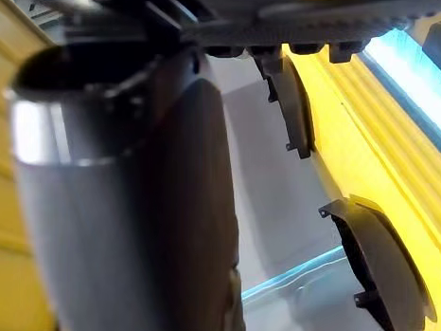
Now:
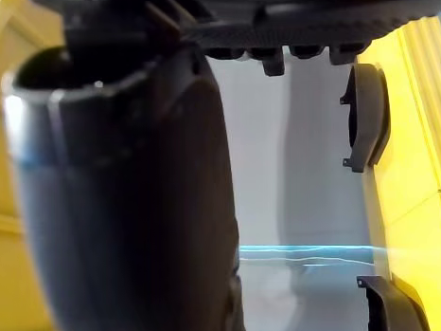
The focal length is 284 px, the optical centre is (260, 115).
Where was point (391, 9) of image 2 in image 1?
on the gripper
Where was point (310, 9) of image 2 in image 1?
on the gripper
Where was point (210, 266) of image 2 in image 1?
on the gripper
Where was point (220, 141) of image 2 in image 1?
on the gripper
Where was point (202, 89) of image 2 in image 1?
on the gripper
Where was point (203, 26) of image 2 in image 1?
on the gripper
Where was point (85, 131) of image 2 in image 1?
on the gripper
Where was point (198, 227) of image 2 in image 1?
on the gripper
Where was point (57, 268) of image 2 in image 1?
on the gripper
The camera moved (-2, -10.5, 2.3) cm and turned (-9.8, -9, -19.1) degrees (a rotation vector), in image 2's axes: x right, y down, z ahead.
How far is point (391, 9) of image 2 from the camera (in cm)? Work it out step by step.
Match in image 1: it moves with the camera, so can't triangulate
Estimated depth ≈ 6.1 cm
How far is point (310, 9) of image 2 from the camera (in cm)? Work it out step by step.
Match in image 1: it moves with the camera, so can't triangulate
Estimated depth ≈ 6.0 cm
